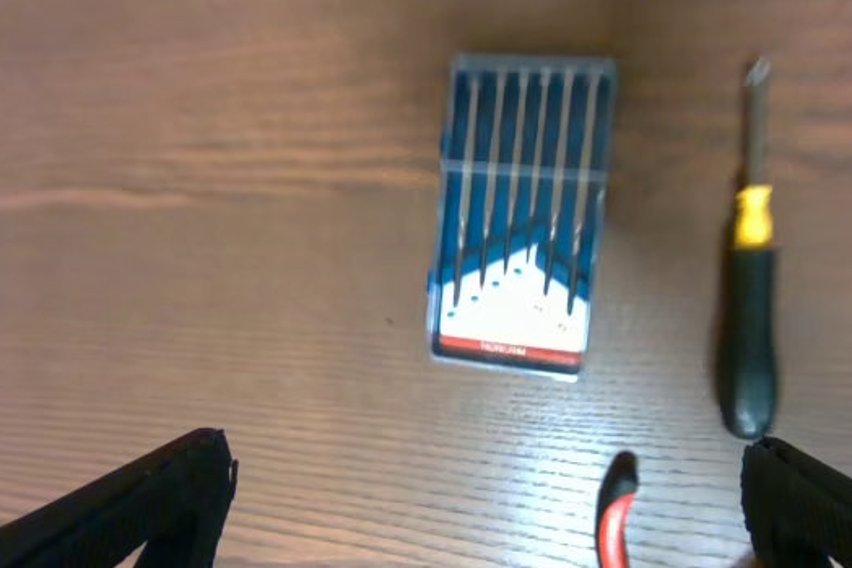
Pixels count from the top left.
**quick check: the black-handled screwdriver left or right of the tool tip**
right

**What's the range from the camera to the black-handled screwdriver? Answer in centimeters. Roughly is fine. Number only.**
21

